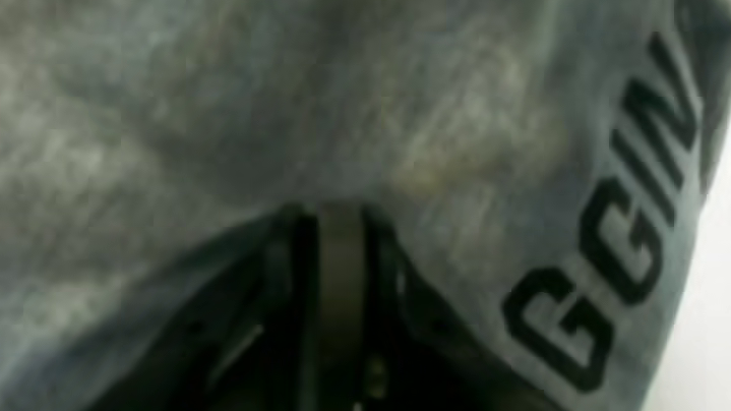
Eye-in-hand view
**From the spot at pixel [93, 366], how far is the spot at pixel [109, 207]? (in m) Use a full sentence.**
The spot at pixel [93, 366] and the spot at pixel [109, 207] sit about 0.031 meters from each other.

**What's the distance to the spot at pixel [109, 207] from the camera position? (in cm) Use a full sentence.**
In this image, the depth of the spot at pixel [109, 207] is roughly 10.6 centimeters.

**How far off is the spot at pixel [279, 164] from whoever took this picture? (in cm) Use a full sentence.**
In camera coordinates, the spot at pixel [279, 164] has a depth of 12.2 centimeters.

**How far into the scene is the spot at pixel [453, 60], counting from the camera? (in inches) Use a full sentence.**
The camera is separated from the spot at pixel [453, 60] by 5.5 inches.

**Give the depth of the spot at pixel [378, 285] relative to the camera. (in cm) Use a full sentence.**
The spot at pixel [378, 285] appears at a camera distance of 9.4 centimeters.

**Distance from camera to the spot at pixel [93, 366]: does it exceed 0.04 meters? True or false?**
True

